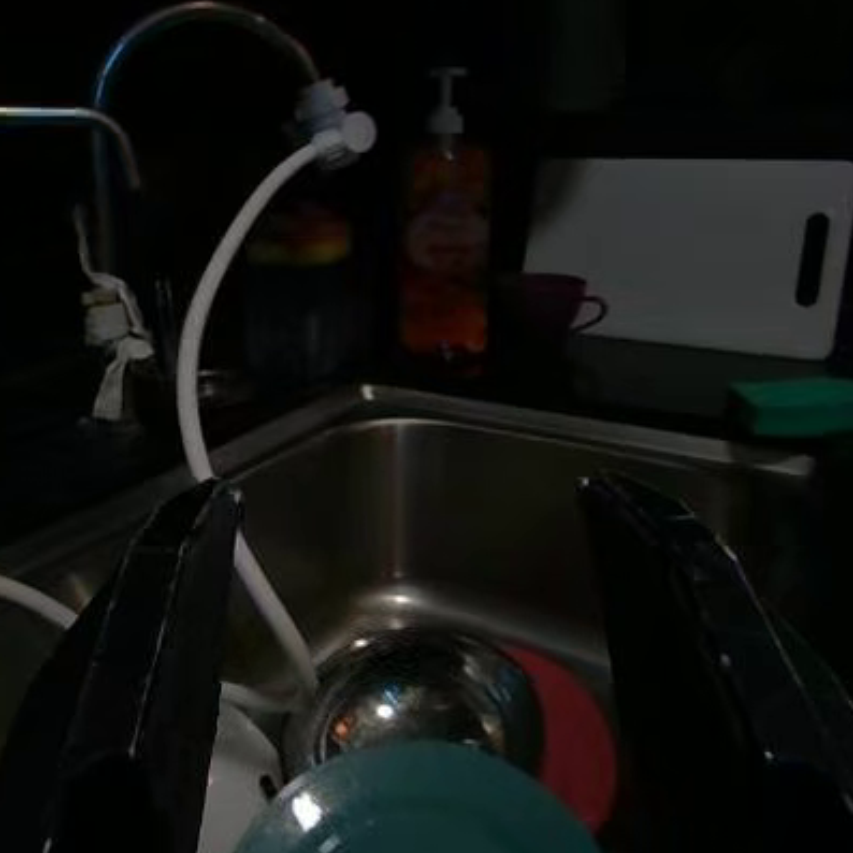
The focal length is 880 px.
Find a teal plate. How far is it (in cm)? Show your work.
Position in the image: (405, 815)
Edge pixels: (261, 815), (570, 815)
Size in the image = 570 - 261 = 309 px
Real size ≈ 15.1 cm
Distance = focal length * real size / size in the image = 880 * 15.1 / 309 = 43.0 cm
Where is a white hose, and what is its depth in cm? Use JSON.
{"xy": [271, 609], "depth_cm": 42.8}
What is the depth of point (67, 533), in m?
0.502
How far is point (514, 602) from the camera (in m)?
0.712
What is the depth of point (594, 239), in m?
0.885
